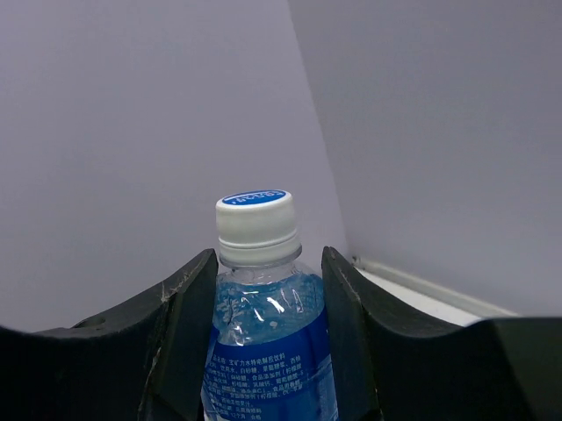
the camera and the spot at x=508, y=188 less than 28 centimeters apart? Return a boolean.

false

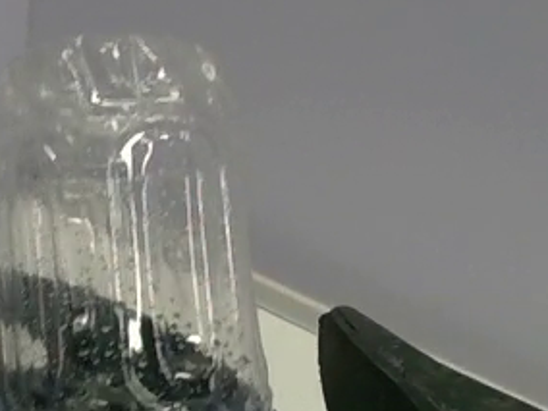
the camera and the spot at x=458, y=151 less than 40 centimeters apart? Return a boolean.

false

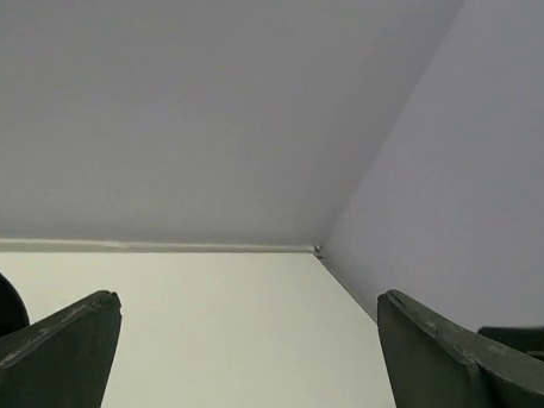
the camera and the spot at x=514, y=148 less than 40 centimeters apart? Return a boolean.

false

